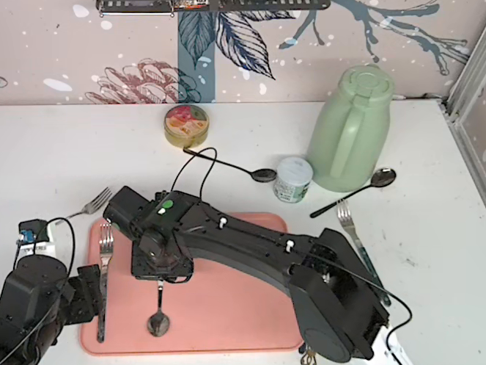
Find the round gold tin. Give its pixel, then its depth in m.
(185, 127), 1.158 m
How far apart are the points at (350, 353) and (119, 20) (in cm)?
80.1
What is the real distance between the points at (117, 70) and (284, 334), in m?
0.669
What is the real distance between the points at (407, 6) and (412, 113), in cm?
26.0
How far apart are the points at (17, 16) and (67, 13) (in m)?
0.100
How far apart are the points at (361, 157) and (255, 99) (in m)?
0.364
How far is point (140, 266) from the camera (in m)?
0.870
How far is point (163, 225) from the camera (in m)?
0.706
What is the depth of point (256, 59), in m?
1.217
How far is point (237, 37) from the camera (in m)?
1.175
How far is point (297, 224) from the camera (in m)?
1.030
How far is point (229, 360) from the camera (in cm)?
86.8
